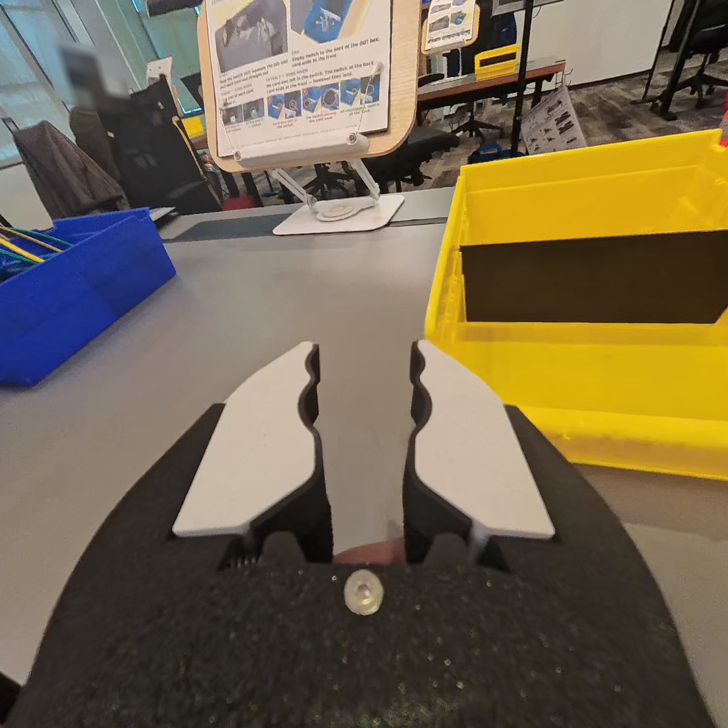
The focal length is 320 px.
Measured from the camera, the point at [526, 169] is 32 cm away.
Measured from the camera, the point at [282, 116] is 47 cm away.
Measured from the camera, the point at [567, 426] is 16 cm away.
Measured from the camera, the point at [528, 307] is 28 cm away.
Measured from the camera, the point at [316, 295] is 41 cm away.
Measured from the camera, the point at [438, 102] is 197 cm away.
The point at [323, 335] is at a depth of 35 cm.
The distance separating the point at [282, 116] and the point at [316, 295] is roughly 28 cm.
